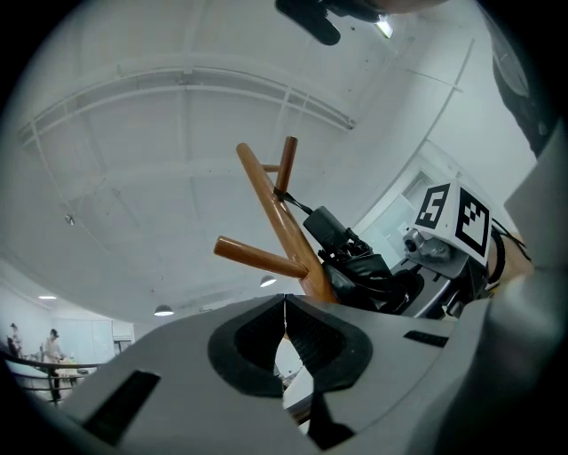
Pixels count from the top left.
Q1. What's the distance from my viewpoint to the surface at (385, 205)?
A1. Looks like 3387 millimeters.

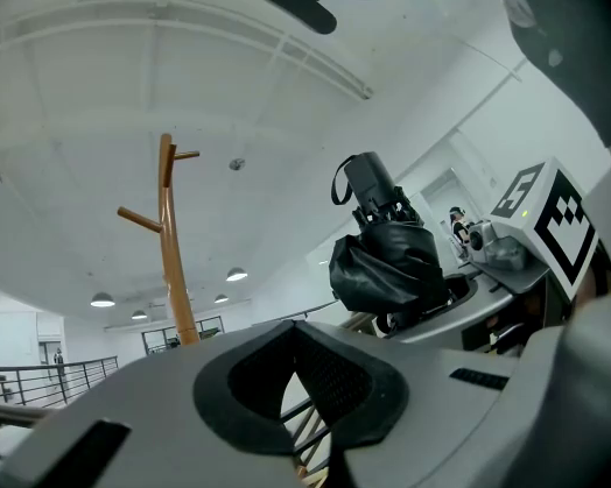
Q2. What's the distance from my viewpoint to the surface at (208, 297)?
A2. Looks like 5826 millimeters.

